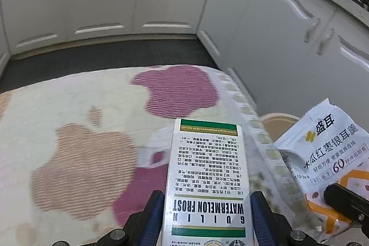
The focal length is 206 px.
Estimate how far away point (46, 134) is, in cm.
19.2
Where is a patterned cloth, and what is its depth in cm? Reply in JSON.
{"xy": [43, 163], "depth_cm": 17.4}
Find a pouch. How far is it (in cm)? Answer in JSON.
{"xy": [340, 163], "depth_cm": 14.9}
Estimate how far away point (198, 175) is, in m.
0.119
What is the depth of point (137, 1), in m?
0.968
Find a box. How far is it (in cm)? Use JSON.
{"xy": [208, 196], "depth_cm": 11.3}
